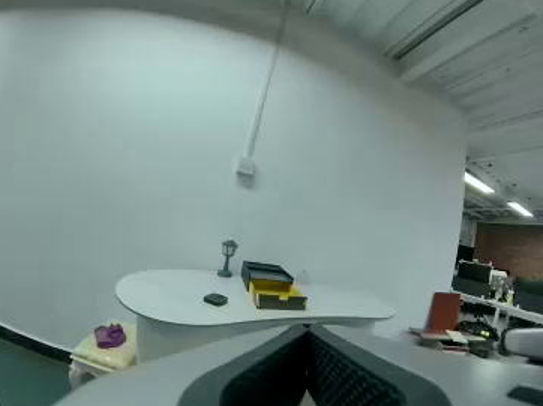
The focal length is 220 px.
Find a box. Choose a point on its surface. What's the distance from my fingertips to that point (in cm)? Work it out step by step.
Where the fingertips would meet: at (319, 315), depth ≈ 11.0 cm
Box: at (270, 274), depth ≈ 106.3 cm
Ahead = object depth − fingertip depth = 106.3 − 11.0 = 95.3 cm
Right of the fingertips ≈ -17.1 cm
Down from the fingertips ≈ 25.0 cm
Total distance = √(ahead² + right² + down²) = √(95.3² + (-17.1)² + 25.0²) = 100.0 cm
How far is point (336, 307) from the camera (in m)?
0.936
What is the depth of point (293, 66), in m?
1.323
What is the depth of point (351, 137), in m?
1.473
